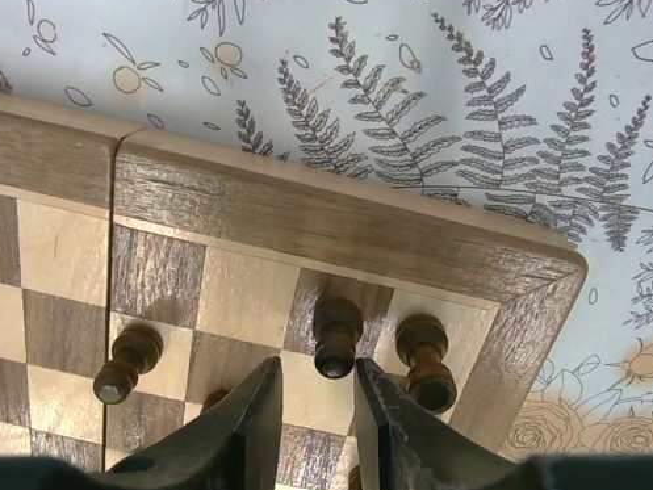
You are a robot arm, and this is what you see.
Sliding the board located at 214,246 straight sideways out of the frame, which way is the shorter trip, left or right?
A. right
B. left
B
Camera's-eye view: which sideways move, right or left, would carry the gripper clear of the dark brown pawn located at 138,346?
A. right
B. left
A
